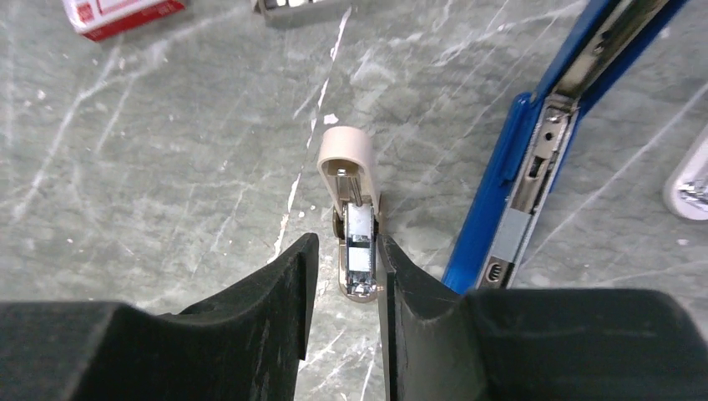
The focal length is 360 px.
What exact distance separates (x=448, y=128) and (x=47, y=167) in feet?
0.90

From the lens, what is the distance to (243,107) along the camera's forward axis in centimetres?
22.3

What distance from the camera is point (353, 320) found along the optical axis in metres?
0.23

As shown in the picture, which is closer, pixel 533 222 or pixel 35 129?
pixel 533 222

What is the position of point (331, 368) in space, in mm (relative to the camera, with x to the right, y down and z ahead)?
(-19, 109, 233)

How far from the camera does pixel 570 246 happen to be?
0.655ft

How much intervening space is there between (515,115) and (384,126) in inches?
2.78

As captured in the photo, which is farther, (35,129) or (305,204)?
(35,129)

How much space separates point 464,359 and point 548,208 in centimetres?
18.6

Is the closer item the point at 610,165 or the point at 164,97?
the point at 610,165

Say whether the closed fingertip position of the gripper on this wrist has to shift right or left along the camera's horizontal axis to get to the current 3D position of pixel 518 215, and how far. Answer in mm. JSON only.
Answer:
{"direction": "right", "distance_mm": 83}

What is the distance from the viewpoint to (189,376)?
1.89 inches

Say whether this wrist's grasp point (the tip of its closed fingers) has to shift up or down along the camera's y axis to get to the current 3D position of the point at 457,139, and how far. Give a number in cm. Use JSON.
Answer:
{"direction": "up", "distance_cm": 5.2}

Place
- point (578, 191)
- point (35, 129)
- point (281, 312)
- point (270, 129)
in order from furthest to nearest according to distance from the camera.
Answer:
point (35, 129), point (270, 129), point (578, 191), point (281, 312)

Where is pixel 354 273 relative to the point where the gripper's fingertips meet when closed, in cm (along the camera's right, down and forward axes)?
(0.2, 2.4, 6.0)

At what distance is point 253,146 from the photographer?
8.85 inches

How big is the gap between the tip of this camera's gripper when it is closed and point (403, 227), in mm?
72

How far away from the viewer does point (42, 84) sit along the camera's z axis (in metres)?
0.25

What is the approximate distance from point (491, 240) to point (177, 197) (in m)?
0.20

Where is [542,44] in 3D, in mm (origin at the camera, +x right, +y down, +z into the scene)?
(97, -82, 191)

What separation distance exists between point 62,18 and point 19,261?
177 millimetres

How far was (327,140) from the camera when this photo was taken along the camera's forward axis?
0.15 m

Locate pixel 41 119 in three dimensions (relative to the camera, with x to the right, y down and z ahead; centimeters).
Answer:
(-22.2, -5.5, 24.9)

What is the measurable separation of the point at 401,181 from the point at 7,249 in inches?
11.61

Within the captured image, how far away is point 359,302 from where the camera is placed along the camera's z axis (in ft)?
0.73

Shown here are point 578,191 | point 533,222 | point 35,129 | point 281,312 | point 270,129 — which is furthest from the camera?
point 35,129

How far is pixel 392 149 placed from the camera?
21.0 centimetres
